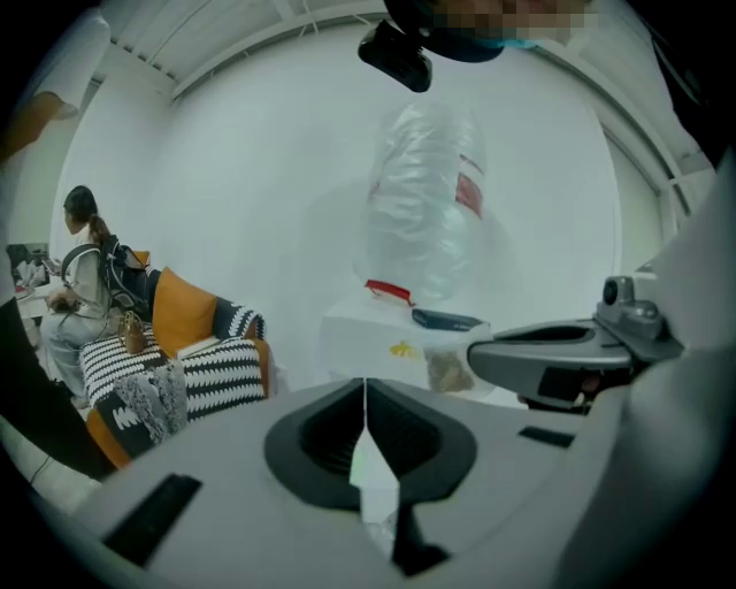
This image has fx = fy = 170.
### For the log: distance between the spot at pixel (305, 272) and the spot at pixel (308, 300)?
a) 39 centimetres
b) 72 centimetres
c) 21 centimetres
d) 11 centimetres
d

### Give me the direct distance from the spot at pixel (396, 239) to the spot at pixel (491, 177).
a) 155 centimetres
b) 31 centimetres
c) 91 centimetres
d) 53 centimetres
d

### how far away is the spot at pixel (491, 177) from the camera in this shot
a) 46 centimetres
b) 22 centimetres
a

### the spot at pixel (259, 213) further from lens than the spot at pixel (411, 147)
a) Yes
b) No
a

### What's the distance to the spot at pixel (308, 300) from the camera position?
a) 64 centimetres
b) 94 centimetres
a

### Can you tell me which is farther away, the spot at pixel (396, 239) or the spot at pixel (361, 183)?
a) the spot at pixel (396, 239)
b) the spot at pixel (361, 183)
b

